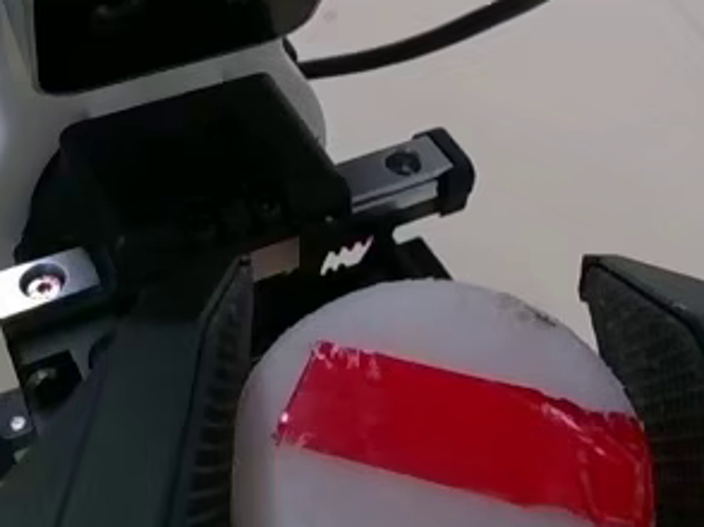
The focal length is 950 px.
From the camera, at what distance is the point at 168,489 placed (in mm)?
66

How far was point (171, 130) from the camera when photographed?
0.15 m

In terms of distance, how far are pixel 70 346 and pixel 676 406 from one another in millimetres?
85

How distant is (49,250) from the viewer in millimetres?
153

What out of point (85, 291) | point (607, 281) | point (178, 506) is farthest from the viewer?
point (85, 291)

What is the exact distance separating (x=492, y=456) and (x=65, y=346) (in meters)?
0.07

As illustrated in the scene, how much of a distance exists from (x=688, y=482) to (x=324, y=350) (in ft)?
0.10

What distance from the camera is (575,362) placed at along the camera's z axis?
0.09m

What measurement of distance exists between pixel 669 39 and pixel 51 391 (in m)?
0.36

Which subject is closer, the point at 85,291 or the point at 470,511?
the point at 470,511

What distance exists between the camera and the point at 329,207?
5.63 inches

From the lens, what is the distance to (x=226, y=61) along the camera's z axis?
0.513ft

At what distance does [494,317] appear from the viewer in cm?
8.8

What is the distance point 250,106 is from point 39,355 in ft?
0.17

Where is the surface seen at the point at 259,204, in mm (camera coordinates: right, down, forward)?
(-14, -9, 142)

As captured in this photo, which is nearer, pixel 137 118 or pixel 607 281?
pixel 607 281

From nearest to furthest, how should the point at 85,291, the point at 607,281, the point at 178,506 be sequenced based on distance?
the point at 178,506 → the point at 607,281 → the point at 85,291

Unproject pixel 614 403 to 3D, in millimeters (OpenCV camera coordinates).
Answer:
(23, 12, 83)

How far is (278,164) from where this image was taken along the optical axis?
0.15m

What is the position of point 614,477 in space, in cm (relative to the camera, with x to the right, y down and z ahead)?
(2.1, 1.7, 7.9)

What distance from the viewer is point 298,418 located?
0.08 metres

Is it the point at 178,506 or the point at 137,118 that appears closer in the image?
the point at 178,506
